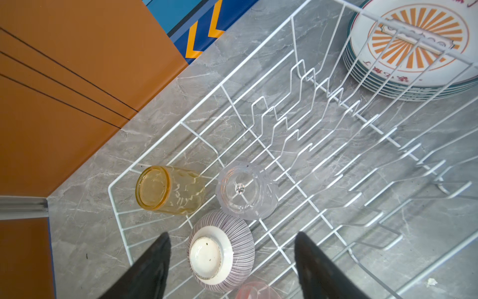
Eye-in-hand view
The alignment correction needed for the striped bowl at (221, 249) in the tool frame is 1 cm to the left and 13 cm down.
In the pointing direction, the distance still to close between the jaws and the striped bowl is 8 cm.
